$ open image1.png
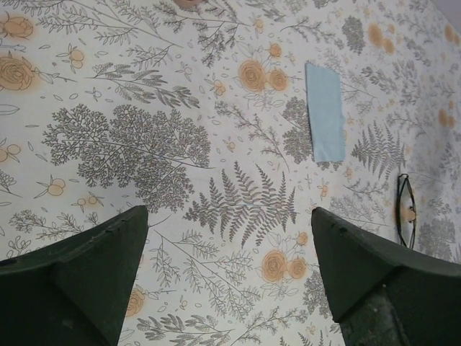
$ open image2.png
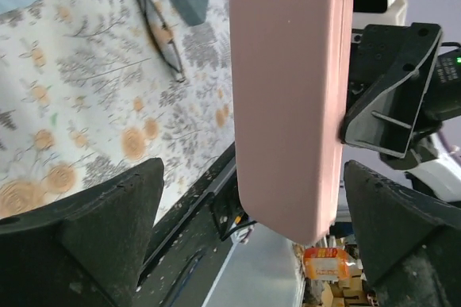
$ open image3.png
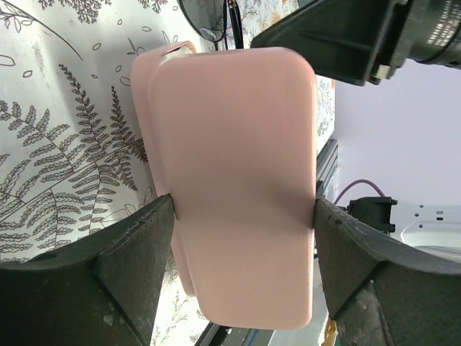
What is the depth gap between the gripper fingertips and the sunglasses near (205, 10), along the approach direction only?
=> approx. 15 cm
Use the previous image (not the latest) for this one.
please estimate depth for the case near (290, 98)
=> approx. 18 cm
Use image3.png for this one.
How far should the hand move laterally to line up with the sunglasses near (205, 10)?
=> left by 3 cm
